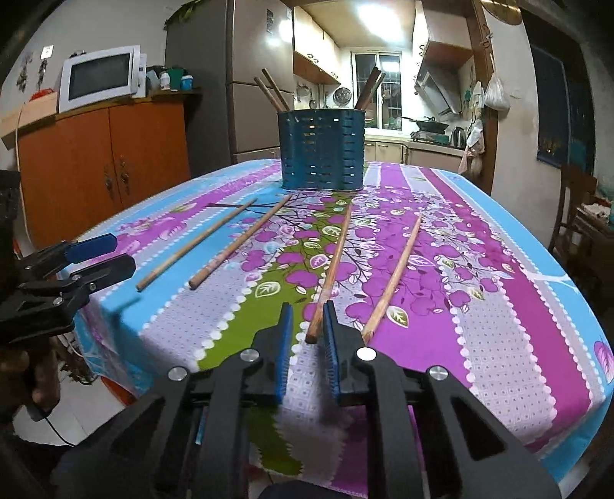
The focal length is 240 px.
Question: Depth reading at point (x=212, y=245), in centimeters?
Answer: 22.7 cm.

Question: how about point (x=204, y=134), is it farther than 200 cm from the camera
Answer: No.

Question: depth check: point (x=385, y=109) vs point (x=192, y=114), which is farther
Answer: Point (x=385, y=109).

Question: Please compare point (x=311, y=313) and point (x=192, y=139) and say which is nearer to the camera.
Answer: Point (x=311, y=313).

